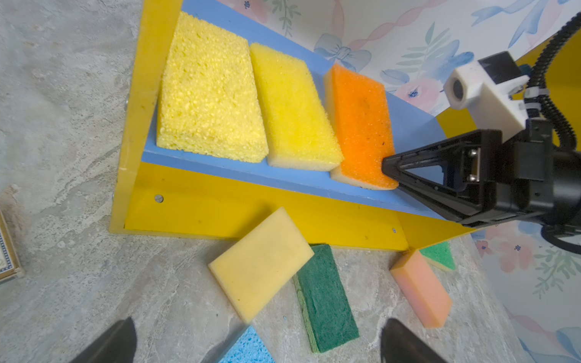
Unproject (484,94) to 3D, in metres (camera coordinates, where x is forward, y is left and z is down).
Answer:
(0.260, -0.174, -0.074)

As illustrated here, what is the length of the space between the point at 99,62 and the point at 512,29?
0.819m

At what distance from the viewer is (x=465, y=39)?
2.101ft

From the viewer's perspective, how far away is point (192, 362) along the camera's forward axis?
0.756 ft

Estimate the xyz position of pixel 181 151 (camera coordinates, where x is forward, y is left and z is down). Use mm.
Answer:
(160, 72, -18)

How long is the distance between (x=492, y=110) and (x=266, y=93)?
8.03 inches

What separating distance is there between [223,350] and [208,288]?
0.192 ft

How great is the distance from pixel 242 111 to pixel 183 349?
21.3 cm

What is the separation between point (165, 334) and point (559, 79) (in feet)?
1.867

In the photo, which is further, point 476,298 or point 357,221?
point 476,298

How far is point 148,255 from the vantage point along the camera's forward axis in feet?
0.810

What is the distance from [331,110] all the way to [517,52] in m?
0.686

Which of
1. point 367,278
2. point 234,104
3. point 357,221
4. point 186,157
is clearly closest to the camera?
point 186,157

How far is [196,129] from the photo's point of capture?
0.516ft

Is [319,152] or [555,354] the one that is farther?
[555,354]

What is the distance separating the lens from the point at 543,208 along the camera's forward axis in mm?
200

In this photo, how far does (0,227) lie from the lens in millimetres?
174

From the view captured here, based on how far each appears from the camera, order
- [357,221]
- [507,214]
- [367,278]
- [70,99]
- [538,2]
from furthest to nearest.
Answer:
[538,2] → [357,221] → [367,278] → [70,99] → [507,214]

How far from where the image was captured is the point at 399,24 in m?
0.585

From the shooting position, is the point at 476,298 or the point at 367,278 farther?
the point at 476,298

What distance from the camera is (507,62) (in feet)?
0.849

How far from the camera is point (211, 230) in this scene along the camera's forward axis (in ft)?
0.950

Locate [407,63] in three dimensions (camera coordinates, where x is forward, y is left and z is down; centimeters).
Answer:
(66.7, -27.5, -26.5)
